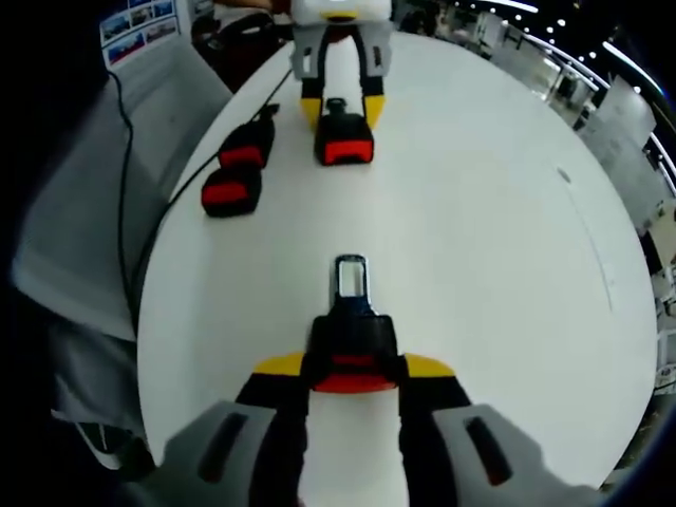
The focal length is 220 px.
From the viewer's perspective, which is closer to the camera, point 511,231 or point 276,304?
point 276,304

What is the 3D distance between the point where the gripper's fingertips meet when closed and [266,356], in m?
0.058

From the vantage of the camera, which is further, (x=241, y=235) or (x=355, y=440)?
(x=241, y=235)

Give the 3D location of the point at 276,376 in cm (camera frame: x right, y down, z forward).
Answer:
(-2.9, 4.9, 8.2)

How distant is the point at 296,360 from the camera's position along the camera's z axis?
0.096 m

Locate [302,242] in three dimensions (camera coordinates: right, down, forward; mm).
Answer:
(-33, -13, 170)

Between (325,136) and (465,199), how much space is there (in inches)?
5.78

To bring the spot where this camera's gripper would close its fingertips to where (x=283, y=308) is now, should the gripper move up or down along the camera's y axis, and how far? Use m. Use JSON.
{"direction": "up", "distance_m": 0.027}

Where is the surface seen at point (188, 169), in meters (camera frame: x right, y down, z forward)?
(-0.195, -0.112, 0.212)

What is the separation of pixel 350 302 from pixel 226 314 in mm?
92

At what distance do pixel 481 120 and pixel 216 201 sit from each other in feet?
1.328

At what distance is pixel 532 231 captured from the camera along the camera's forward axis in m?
0.181

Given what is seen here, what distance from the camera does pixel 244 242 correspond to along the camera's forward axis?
0.170 m

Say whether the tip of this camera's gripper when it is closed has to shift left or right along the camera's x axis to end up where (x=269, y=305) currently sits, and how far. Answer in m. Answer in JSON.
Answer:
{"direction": "left", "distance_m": 0.057}

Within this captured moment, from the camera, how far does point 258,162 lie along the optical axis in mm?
189

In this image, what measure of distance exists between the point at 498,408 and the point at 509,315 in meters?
0.078

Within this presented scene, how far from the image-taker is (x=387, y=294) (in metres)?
0.154

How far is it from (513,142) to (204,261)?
0.462 meters

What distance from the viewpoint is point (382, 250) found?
16.8cm

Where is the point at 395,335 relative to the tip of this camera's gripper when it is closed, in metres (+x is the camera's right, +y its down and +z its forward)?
(0.027, -0.015, 0.004)

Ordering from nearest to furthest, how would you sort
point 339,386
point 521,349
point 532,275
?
point 339,386 < point 521,349 < point 532,275

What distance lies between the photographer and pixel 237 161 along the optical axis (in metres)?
0.183

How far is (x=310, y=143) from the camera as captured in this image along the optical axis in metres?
0.223

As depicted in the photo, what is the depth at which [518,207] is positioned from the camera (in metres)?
0.194

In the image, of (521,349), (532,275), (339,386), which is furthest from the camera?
(532,275)

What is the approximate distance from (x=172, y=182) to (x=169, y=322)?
0.597 ft

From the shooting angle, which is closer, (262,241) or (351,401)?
(351,401)
